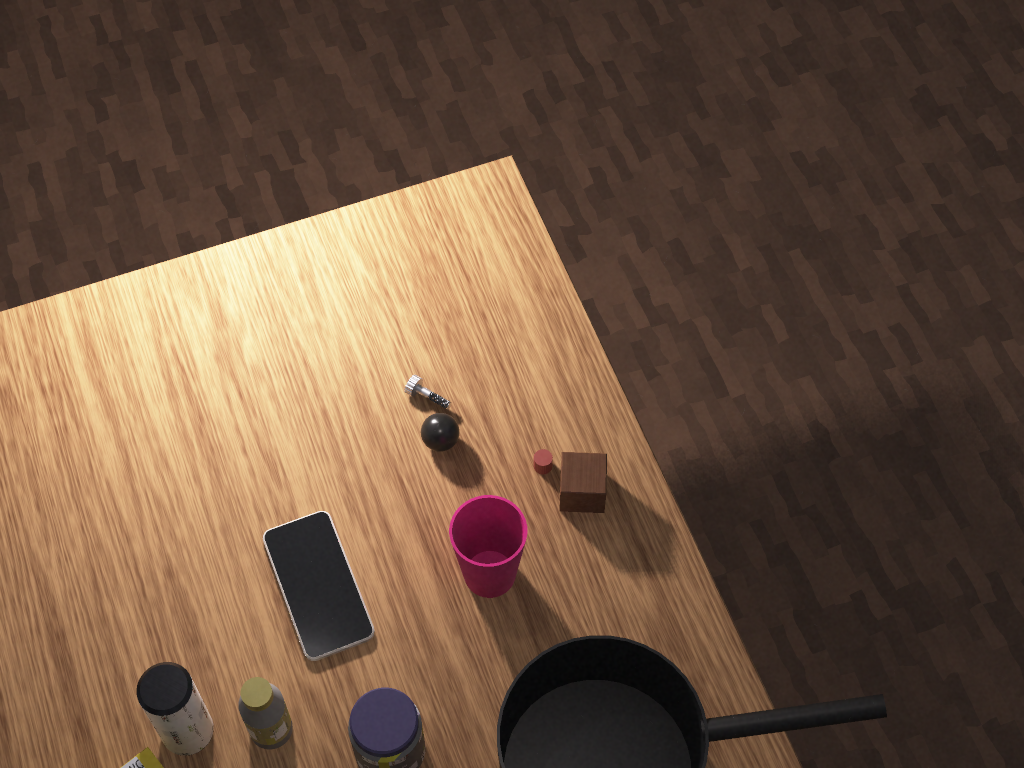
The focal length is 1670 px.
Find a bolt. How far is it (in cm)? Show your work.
Location: (418, 388)
Opposite edges: (407, 382), (450, 404)
Apparent size = √((450 − 407)² + (404 − 382)²) = 48 px
Real size ≈ 5.4 cm
Distance from the camera = focal length × real size ÷ apparent size = 1670 × 5.4 ÷ 48 = 187.9 cm
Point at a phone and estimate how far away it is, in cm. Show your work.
Location: (318, 586)
Opposite edges: (284, 598), (352, 573)
Apparent size = √((352 − 284)² + (598 − 573)²) = 72 px
Real size ≈ 7.6 cm
Distance from the camera = focal length × real size ÷ apparent size = 1670 × 7.6 ÷ 72 = 176.3 cm
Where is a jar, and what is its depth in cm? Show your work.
Location: (386, 730)
Opposite edges: (348, 728), (422, 728)
Apparent size = 422 − 348 = 74 px
Real size ≈ 7.1 cm
Distance from the camera = focal length × real size ÷ apparent size = 1670 × 7.1 ÷ 74 = 160.2 cm
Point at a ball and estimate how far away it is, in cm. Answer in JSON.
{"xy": [440, 432], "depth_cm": 181.3}
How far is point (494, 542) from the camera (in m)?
1.768
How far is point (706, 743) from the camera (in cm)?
156.5
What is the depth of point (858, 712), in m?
1.555
